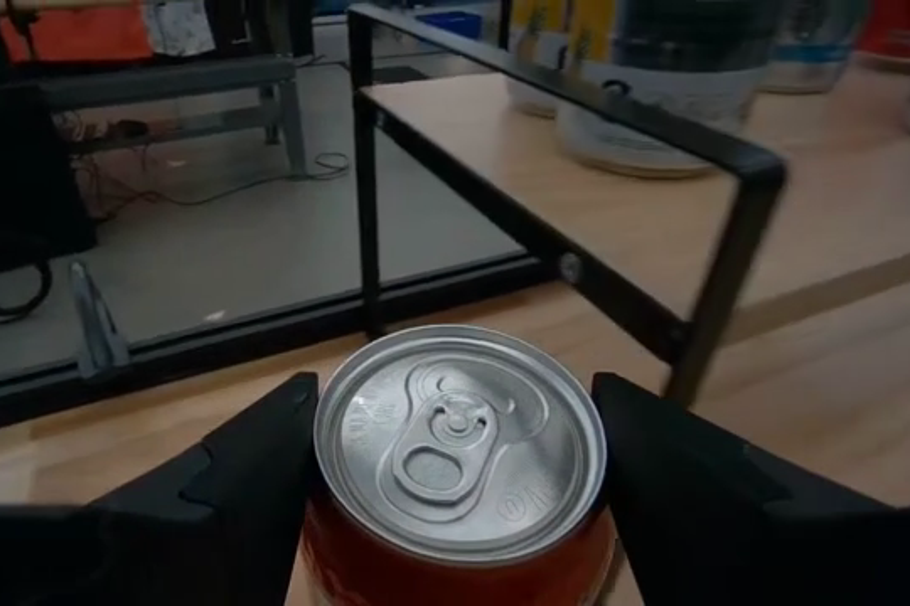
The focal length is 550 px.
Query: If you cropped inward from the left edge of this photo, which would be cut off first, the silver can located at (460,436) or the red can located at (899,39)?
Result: the silver can
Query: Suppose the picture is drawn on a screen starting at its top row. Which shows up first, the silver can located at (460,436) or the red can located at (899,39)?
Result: the red can
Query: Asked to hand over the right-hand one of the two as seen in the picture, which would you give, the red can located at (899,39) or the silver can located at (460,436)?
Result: the red can
